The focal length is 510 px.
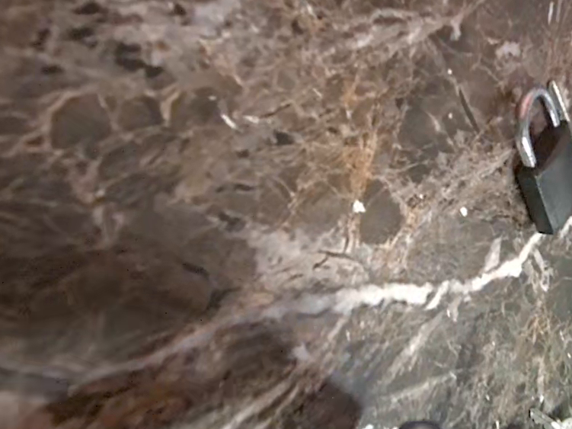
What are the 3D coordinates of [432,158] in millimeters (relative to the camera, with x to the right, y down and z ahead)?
(44, -16, 148)

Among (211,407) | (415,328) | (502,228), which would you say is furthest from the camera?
(502,228)

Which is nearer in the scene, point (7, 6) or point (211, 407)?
point (7, 6)

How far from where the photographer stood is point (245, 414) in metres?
0.12

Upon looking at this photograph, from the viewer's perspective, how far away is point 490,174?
0.17 metres

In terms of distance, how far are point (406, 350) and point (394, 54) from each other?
7.9cm

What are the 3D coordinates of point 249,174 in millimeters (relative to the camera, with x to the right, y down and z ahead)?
(-6, -8, 115)

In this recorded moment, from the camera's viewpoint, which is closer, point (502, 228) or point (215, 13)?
point (215, 13)

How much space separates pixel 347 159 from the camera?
0.13 metres

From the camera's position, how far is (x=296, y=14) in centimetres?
11.8

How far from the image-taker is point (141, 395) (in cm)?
10.6

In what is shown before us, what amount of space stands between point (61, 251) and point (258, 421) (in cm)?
5.4

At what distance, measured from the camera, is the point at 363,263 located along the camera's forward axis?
0.442 feet

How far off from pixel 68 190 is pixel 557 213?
15.8 centimetres

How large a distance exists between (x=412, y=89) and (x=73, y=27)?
0.270 ft

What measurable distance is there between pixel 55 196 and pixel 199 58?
3.4cm

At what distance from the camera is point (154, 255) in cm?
10.5

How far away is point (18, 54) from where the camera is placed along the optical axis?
0.299 ft

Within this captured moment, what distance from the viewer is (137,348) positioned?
105 millimetres

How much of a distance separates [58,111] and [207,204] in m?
0.03

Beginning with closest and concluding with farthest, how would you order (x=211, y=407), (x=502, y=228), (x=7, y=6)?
(x=7, y=6), (x=211, y=407), (x=502, y=228)

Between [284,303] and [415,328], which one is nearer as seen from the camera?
[284,303]

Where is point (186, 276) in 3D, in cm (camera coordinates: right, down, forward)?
(-1.8, 1.1, 10.9)
